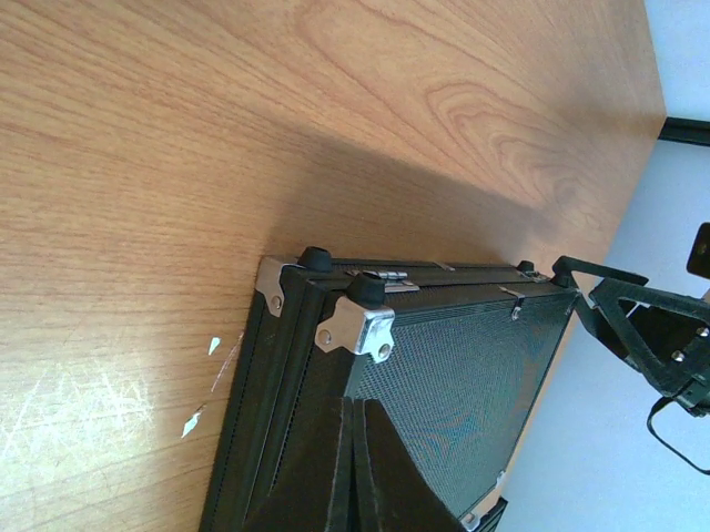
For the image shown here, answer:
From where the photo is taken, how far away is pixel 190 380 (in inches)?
7.12

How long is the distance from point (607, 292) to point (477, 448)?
14.2 centimetres

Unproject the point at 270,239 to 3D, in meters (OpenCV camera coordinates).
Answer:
(-0.035, -0.012, 0.186)

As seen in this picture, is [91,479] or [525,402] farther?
[525,402]

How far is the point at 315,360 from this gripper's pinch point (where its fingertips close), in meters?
0.068

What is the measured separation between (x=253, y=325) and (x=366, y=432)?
0.124m

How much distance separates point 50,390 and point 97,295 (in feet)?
0.115

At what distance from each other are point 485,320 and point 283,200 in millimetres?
123

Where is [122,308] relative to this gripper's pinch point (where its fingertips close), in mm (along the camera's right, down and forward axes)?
(-80, -20, 54)

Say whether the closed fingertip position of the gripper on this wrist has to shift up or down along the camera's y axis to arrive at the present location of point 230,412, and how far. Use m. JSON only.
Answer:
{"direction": "down", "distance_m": 0.032}

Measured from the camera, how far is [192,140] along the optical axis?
14.6 centimetres

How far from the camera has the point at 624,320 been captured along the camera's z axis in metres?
0.288

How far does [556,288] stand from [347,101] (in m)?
0.240

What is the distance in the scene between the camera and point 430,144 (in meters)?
0.247

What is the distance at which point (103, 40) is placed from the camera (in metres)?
0.118

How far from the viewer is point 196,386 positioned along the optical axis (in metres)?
0.184

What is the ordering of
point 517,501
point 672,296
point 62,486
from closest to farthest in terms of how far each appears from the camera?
point 62,486 < point 672,296 < point 517,501

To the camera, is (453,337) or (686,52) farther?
(686,52)

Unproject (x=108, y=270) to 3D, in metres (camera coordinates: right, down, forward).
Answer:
(-0.079, 0.001, 0.141)

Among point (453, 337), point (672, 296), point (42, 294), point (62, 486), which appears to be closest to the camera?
point (42, 294)

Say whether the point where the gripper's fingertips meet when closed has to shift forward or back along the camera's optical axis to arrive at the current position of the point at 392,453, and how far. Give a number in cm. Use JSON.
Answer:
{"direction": "back", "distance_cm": 2.9}

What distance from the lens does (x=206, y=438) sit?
20.0 centimetres

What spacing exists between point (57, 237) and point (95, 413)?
68 mm

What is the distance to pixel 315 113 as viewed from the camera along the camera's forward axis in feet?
0.590

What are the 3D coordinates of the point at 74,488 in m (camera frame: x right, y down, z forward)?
(-0.103, 0.082, 0.160)

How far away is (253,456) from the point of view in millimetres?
184
